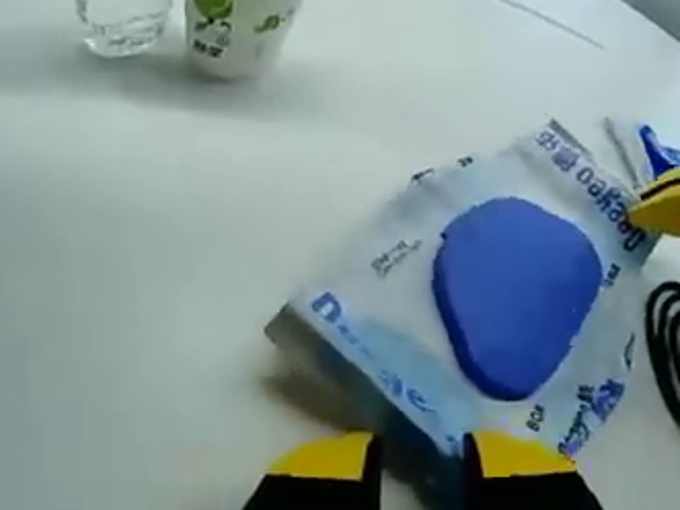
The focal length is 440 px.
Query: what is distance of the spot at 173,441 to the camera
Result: Looks like 4.5 in.
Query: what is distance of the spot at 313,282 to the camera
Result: Looks like 6.0 in.
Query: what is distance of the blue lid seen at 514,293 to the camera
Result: Looks like 6.5 in.
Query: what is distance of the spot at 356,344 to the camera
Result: Looks like 5.2 in.
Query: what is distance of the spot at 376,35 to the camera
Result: Looks like 10.6 in.
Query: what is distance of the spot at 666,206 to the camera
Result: Looks like 7.0 in.
